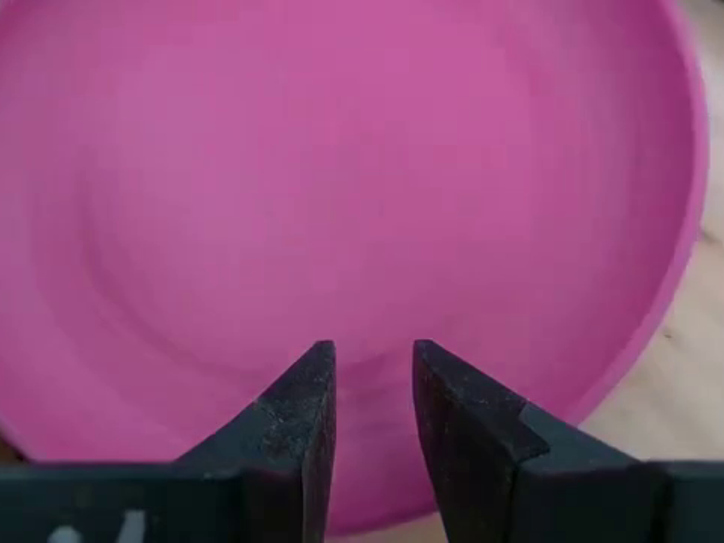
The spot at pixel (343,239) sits 14.0 cm from the camera.
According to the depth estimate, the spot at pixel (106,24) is 16.8 cm from the camera.
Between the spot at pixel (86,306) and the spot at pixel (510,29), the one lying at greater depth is the spot at pixel (510,29).
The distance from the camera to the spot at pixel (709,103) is 15.0 cm.
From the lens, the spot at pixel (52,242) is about 14.1 cm away.
